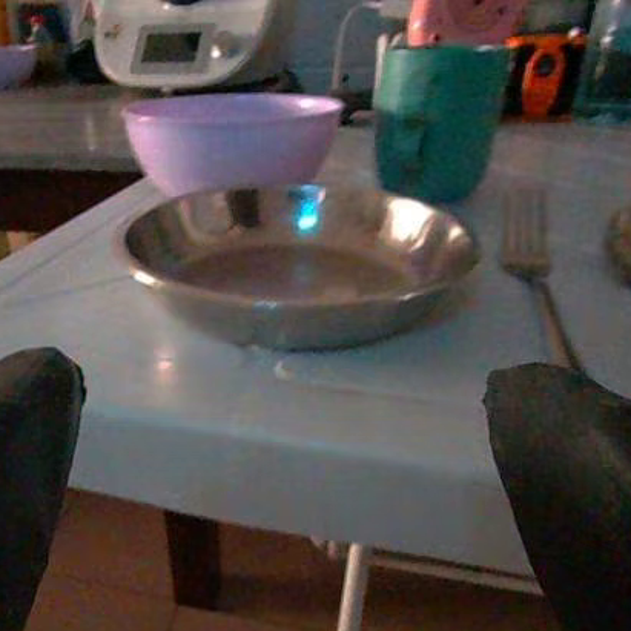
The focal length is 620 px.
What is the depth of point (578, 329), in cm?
24.0
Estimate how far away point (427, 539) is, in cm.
17.6
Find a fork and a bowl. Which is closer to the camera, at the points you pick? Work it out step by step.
Fork: pixel (525, 260), depth ≈ 28.5 cm
Bowl: pixel (255, 138), depth ≈ 33.6 cm
Compare the depths: 28.5 < 33.6
Closer to the camera: fork
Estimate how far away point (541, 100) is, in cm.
68.4
